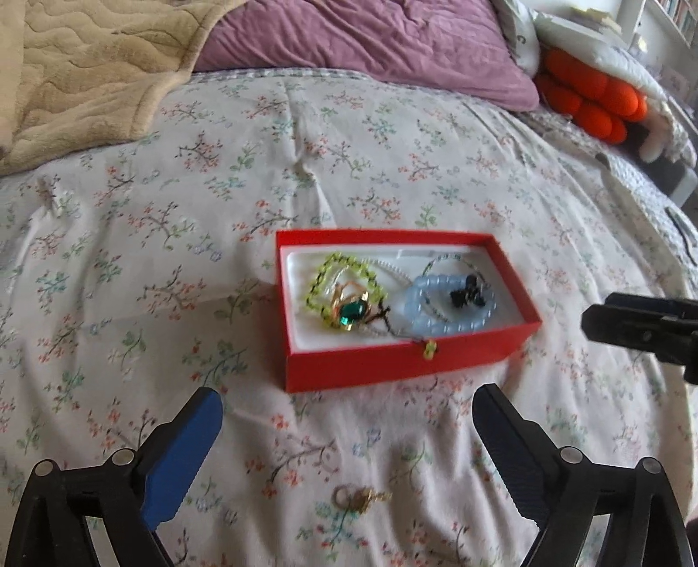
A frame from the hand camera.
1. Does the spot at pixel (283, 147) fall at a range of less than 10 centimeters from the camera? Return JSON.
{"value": false}
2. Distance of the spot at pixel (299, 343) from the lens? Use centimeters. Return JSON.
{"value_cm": 18.0}
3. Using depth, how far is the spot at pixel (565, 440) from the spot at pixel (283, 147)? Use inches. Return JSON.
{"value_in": 16.4}
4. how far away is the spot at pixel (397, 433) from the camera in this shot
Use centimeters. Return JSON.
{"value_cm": 19.6}
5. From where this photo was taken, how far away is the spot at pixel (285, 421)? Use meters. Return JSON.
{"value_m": 0.184}
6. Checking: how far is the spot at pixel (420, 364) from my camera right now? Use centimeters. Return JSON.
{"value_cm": 20.0}
